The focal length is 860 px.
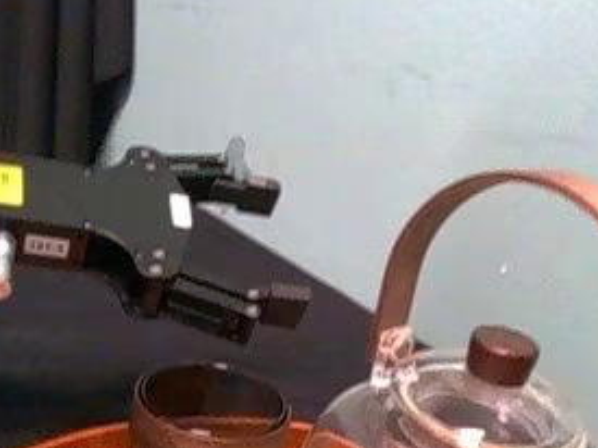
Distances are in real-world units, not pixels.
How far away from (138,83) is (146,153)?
2.144ft

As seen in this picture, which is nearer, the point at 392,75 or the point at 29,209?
the point at 29,209

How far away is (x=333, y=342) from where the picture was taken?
0.629 meters

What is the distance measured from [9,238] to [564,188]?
0.713 ft

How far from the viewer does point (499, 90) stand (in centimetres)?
61.2

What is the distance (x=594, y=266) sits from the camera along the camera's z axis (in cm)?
55.2

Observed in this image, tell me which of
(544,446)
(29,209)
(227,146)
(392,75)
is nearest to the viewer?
(544,446)

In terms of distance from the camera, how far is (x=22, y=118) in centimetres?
101.1

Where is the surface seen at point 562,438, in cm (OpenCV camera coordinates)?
(10.1, 8.2, 32.3)

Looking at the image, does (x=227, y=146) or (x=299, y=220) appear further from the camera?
(x=227, y=146)

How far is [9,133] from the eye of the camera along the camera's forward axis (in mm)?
1018

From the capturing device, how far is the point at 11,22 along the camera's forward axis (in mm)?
988

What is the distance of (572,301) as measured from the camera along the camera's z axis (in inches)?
22.25

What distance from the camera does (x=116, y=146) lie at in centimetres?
109.8

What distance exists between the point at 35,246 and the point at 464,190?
0.584 ft

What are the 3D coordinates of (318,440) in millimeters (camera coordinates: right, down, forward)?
(8, 90, 349)

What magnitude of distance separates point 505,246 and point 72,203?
34.3 centimetres

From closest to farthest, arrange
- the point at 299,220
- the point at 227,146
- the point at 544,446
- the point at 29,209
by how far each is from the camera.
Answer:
the point at 544,446 → the point at 29,209 → the point at 299,220 → the point at 227,146

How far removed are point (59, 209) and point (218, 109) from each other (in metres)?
0.551

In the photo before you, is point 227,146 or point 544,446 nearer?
point 544,446

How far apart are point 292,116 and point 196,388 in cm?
43.7

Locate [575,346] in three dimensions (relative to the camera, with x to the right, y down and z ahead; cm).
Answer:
(18.1, 8.1, 56.3)

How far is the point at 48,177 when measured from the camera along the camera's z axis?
14.83 inches
